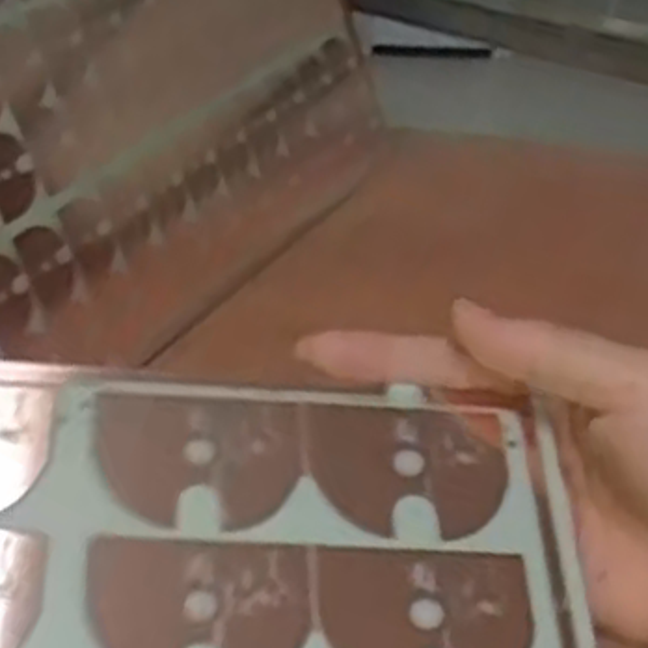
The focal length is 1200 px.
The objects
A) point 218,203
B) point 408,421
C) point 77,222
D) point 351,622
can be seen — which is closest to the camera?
point 351,622

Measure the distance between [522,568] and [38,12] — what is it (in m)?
0.582

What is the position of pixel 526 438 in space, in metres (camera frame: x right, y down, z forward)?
(0.058, 0.033, 0.358)

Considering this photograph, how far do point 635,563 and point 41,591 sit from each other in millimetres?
164

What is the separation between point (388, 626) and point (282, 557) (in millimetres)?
32

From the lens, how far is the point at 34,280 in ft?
2.555

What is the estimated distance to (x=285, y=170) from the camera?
0.999m

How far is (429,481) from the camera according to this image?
0.342 meters

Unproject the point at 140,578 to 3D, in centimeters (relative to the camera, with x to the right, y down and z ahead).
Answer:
(-4.7, 6.5, 31.0)

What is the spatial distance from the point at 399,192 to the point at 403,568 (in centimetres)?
76.7

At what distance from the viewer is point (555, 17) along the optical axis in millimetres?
1037

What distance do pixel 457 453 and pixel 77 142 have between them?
21.03 inches

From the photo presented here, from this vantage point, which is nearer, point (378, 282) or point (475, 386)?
point (475, 386)

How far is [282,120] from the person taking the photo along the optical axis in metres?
1.000

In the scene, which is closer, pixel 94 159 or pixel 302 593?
pixel 302 593

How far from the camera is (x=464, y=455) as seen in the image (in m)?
0.349

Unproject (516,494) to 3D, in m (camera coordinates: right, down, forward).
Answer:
(0.053, 0.047, 0.347)

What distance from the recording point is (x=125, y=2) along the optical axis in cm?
85.9

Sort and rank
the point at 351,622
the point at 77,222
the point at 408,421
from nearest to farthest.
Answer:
the point at 351,622 → the point at 408,421 → the point at 77,222

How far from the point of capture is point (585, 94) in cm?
108.4

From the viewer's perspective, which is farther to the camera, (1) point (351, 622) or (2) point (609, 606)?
(2) point (609, 606)

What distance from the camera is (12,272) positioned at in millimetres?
765
